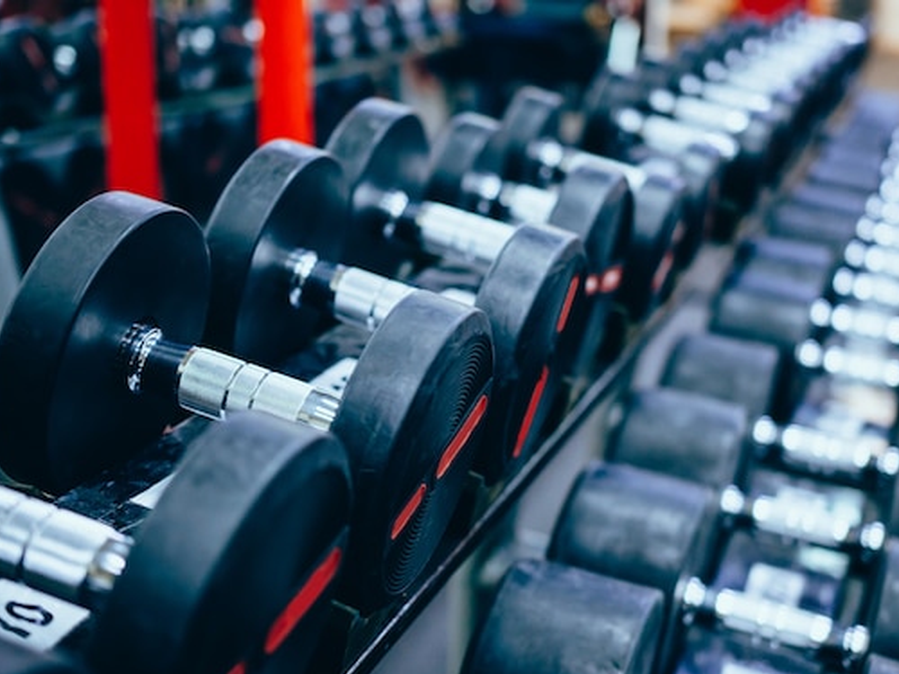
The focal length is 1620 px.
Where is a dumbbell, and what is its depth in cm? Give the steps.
Location: (148, 372)
Edges: (11, 311), (471, 455)
Size in the image = √((471 - 11)² + (455 - 311)²) = 482 px
True size ≈ 25.4 cm
Depth = focal length · true size / size in the image = 1620 · 25.4 / 482 = 85.4 cm
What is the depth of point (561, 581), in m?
0.973
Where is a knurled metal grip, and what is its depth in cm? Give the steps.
Location: (777, 622)
Edges: (684, 594), (867, 649)
Size in the image = √((867 - 684)² + (649 - 594)²) = 191 px
True size ≈ 12.8 cm
Depth = focal length · true size / size in the image = 1620 · 12.8 / 191 = 108.6 cm
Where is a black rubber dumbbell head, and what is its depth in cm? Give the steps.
Location: (89, 337)
Edges: (31, 480), (153, 203)
Size in the image = √((153 - 31)² + (480 - 203)²) = 303 px
True size ≈ 16.0 cm
Depth = focal length · true size / size in the image = 1620 · 16.0 / 303 = 85.5 cm
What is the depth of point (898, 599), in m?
1.046
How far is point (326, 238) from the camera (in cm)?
101.6
